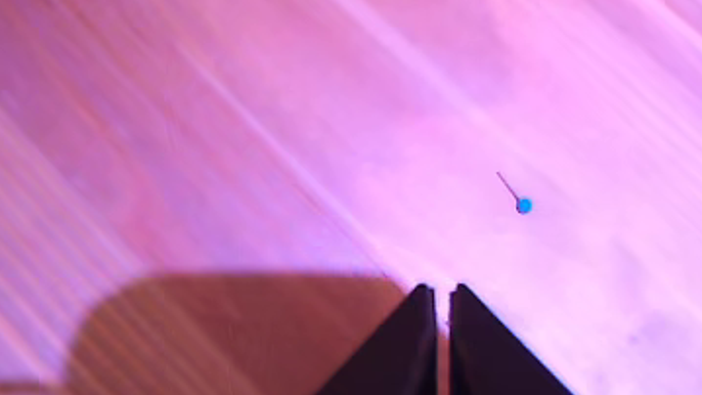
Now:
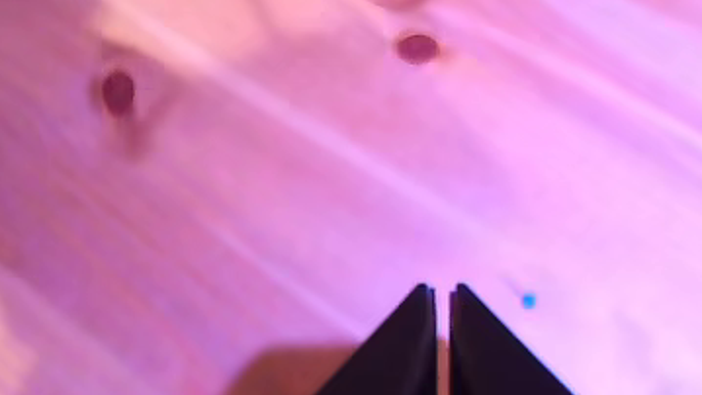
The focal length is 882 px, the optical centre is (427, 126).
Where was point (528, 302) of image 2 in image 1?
[525, 206]
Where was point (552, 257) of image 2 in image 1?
[558, 165]
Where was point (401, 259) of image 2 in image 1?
[394, 135]
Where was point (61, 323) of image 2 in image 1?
[5, 128]
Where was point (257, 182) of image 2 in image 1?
[251, 21]
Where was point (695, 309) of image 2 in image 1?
[698, 249]
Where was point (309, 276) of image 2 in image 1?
[291, 133]
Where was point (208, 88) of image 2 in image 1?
out of view
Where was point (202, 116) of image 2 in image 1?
out of view
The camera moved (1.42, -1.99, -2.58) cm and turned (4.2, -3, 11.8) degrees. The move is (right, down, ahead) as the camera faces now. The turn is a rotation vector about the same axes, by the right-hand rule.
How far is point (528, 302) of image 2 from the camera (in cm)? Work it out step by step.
In image 1: (525, 206)
Lens distortion: small
Without the rotation = (525, 206) rotated by (-4.2, 3, -11.8) degrees = (594, 245)
Shift in x = 594 - 528 = 66 px
Pixels from centre = 594 - 427 = 167 px
Depth = (focal length · move right - pixels from centre · move ahead) / shift = (882 · 1.42 - 167 · (-2.58)) / 66 = (1252.44 - (-430.86)) / 66 = 1683.3 / 66 = 25.5 cm
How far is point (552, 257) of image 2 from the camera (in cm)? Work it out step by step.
In image 1: (558, 165)
Lens distortion: small
Without the rotation = (558, 165) rotated by (-4.2, 3, -11.8) degrees = (618, 197)
Shift in x = 618 - 552 = 66 px
Pixels from centre = 618 - 427 = 191 px
Depth = (focal length · move right - pixels from centre · move ahead) / shift = (882 · 1.42 - 191 · (-2.58)) / 66 = (1252.44 - (-492.78)) / 66 = 1745.22 / 66 = 26.4 cm
